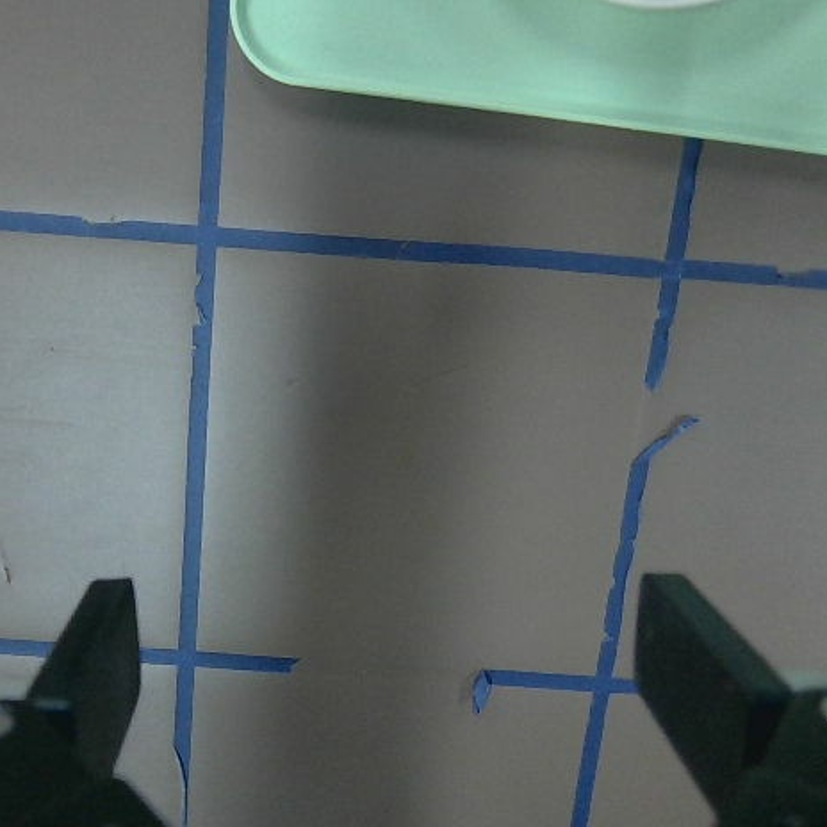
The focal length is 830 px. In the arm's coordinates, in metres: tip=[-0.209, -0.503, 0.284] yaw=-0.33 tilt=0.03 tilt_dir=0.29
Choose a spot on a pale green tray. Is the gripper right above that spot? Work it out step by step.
Pale green tray: at (767, 68)
Going straight down, the gripper lands at: (347, 368)
Offset right in the picture ≈ 0.203 m
Offset up in the picture ≈ 0.144 m
Picture right, in the arm's axes = (cos(yaw), sin(yaw)) = (cos(-0.33), sin(-0.33)) = (0.946, -0.324)
Picture up, in the arm's axes = (-sin(yaw), cos(yaw)) = (0.324, 0.946)
Move = offset right × picture right + offset up × picture up = 0.203 × (0.946, -0.324) + 0.144 × (0.324, 0.946) = (0.239, 0.070) m
Target = tip + move = (-0.209, -0.503) + (0.239, 0.070) = (0.030, -0.433) m
Distance to move = √(0.239² + 0.070²) = 0.249 m
Lined up (within 0.02 m)? 0.249 ≥ 0.02, so no
